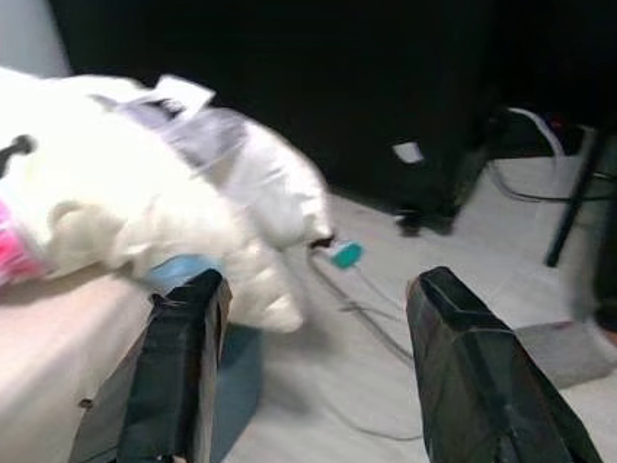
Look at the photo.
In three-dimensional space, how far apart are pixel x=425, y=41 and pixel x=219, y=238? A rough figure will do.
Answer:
549 mm.
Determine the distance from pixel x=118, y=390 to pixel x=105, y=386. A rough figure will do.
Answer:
3 mm.
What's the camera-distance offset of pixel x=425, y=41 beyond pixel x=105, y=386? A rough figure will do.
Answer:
826 mm.
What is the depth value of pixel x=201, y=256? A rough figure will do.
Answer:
506 mm.
